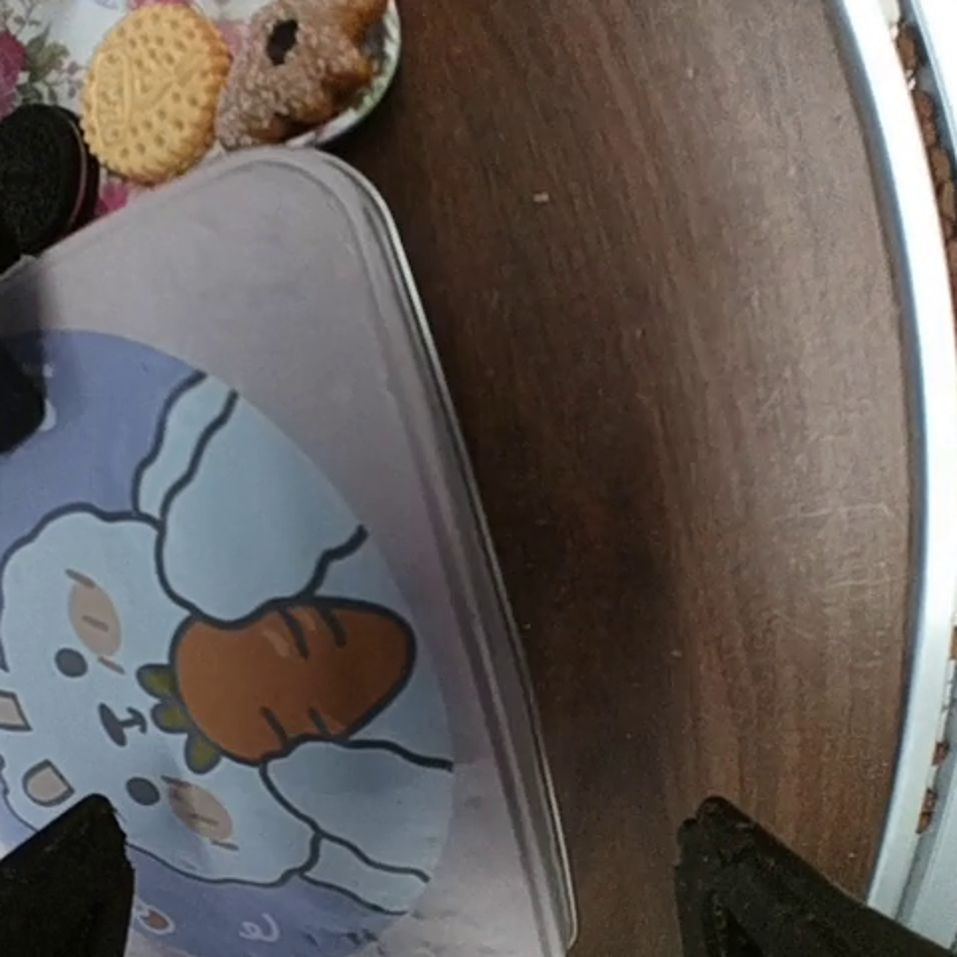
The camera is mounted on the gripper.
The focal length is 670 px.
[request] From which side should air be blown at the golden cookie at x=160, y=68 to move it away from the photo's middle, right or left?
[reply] right
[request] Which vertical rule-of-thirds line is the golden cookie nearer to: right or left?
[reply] left
